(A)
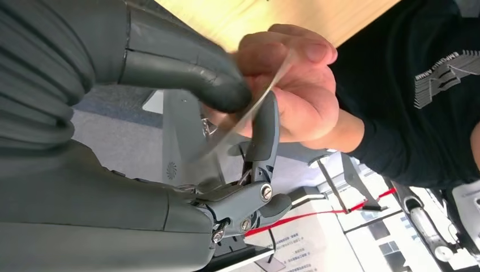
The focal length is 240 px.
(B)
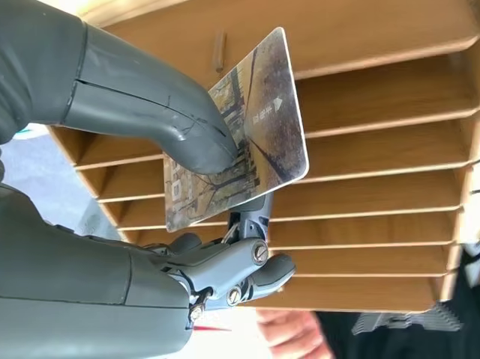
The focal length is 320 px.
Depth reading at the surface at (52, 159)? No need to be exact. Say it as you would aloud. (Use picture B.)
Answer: Seven feet.
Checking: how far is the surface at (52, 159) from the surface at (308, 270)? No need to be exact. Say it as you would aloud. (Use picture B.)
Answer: Eight feet.
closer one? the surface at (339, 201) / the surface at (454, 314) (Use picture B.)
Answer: The surface at (339, 201).
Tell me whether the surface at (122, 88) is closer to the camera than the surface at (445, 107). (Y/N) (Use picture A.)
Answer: N.
